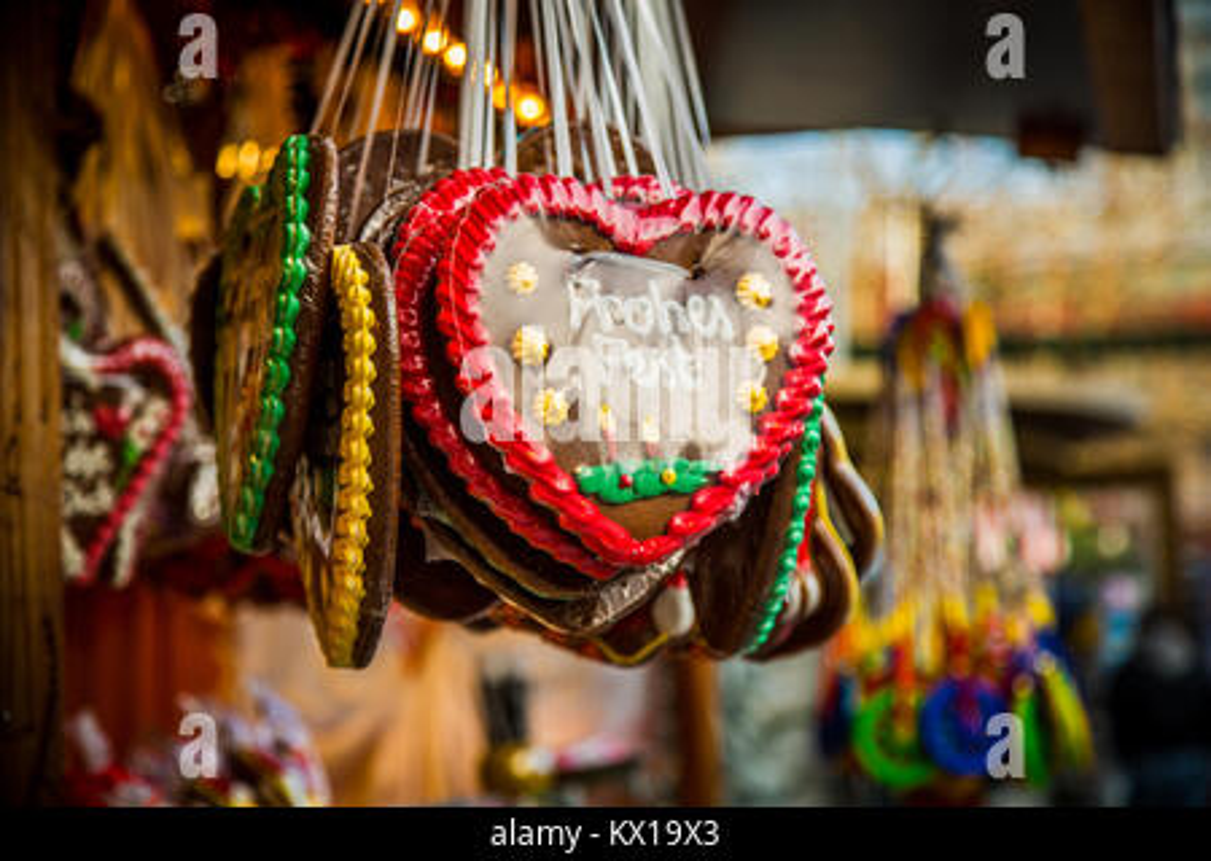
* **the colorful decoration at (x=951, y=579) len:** 0.49 metres
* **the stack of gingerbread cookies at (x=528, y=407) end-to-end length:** 0.27 metres
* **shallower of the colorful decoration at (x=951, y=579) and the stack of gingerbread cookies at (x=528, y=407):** The stack of gingerbread cookies
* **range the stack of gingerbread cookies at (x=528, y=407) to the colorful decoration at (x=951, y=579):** 1.14 metres
